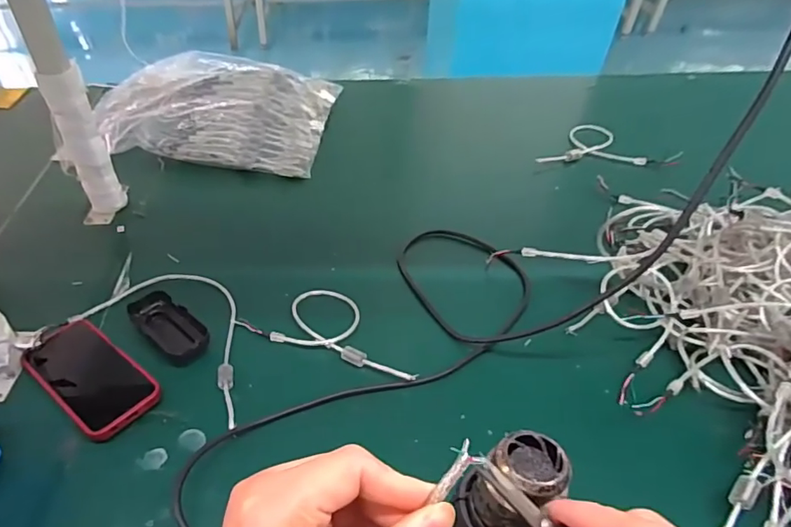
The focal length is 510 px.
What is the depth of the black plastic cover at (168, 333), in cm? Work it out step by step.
Edges: (139, 298), (200, 356)
Physical span ≈ 9.7 cm
Span in the image = √((200 - 139)² + (356 - 298)²) = 84 px
Depth = focal length · physical span / span in the image = 510 · 9.7 / 84 = 58.9 cm
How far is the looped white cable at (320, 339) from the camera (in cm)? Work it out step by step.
Edges: (237, 322), (415, 375)
Physical span ≈ 21.8 cm
Span in the image = √((415 - 237)² + (375 - 322)²) = 186 px
Depth = focal length · physical span / span in the image = 510 · 21.8 / 186 = 59.8 cm
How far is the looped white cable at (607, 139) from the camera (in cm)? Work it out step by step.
Edges: (536, 158), (675, 162)
Physical span ≈ 23.3 cm
Span in the image = √((675 - 536)² + (162 - 158)²) = 139 px
Depth = focal length · physical span / span in the image = 510 · 23.3 / 139 = 85.5 cm
